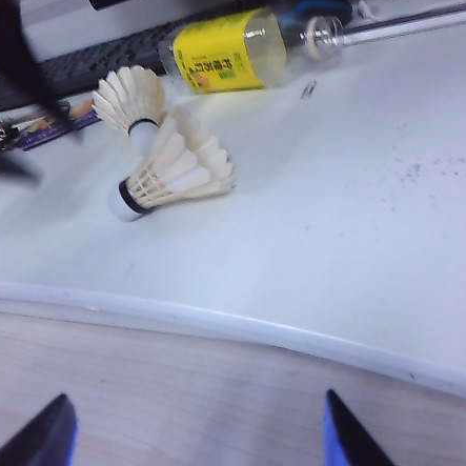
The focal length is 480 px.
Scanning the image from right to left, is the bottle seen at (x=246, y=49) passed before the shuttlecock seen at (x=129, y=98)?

Yes.

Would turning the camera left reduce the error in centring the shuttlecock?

Yes.

